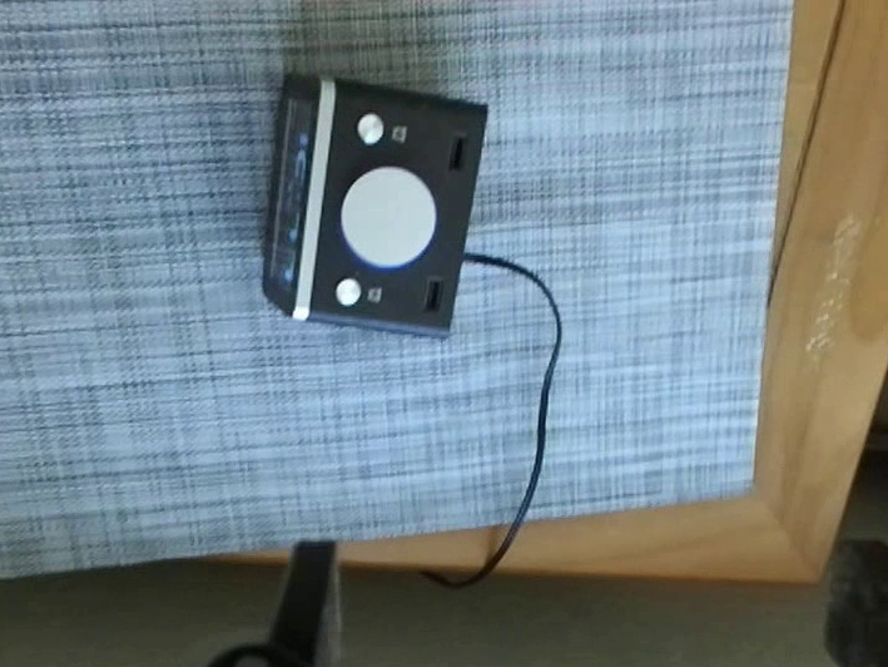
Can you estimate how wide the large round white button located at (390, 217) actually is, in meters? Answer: 0.041 m
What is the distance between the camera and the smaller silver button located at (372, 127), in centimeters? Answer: 37.1 cm
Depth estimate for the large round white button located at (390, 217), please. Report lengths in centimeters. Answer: 38.2 cm
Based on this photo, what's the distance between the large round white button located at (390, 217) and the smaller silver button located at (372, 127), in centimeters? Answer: 3.6 cm
